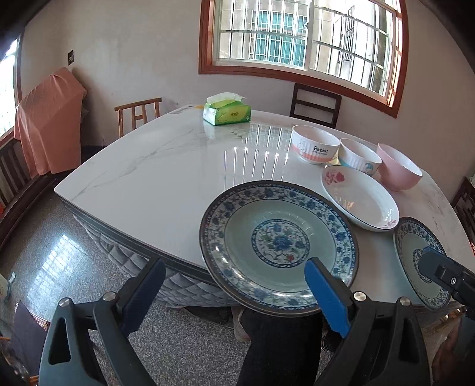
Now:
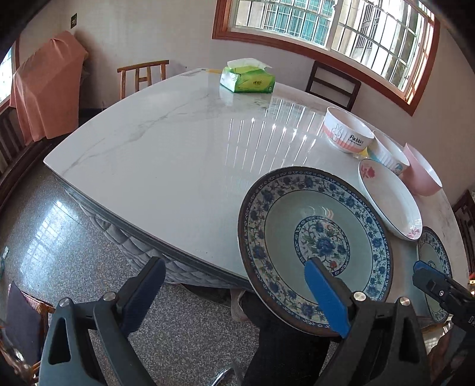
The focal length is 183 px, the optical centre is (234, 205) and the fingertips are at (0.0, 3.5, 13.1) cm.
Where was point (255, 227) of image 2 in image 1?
[216, 229]
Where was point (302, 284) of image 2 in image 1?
[256, 273]
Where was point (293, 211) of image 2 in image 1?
[253, 217]
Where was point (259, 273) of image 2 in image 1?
[215, 261]
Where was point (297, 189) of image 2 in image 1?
[257, 199]
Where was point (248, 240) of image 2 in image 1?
[208, 238]
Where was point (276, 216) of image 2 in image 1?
[237, 222]
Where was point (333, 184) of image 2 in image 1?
[293, 191]
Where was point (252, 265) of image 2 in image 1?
[209, 255]
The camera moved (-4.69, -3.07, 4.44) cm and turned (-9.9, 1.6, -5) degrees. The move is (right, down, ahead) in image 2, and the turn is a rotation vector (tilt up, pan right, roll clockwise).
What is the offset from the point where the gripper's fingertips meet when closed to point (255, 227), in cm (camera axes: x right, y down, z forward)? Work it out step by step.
In image 1: (216, 229)
Lens distortion: small
Without the rotation = (216, 229) rotated by (9.9, -1.6, 5) degrees = (210, 195)
Disparity in x = 210 − 255 = -45 px
Pixels from centre = 210 − 234 = -24 px
Depth = (focal length × move right − pixels from centre × move ahead) ÷ disparity = (183 × (-4.69) − (-24) × 4.44) ÷ (-45) = (-858.27 − (-106.56)) ÷ (-45) = -751.71 ÷ (-45) = 16.7 cm
Right of the camera = (x − centre x) × depth ÷ focal length = (255 − 234) × 16.7 ÷ 183 = 1.9 cm
Down from the camera = (y − centre y) × depth ÷ focal length = (227 − 205) × 16.7 ÷ 183 = 2.0 cm
Offset = (right, down, depth) − fingertips = (1.9, 2.0, 16.7) − (0.0, 3.5, 13.1) = (1.9, -1.5, 3.6) cm
Is that point where the fingertips would close? no
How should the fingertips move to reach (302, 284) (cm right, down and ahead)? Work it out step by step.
In image 1: (256, 273)
Lens distortion: too large to triangulate
Depth by eye ≈ 14.5 cm
Right of the camera ≈ 6.1 cm
Down from the camera ≈ 7.1 cm
Offset = (right, down, depth) − fingertips = (6.1, 7.1, 14.5) − (0.0, 3.5, 13.1) = (6.1, 3.6, 1.4) cm
Is that point where the fingertips would close? no
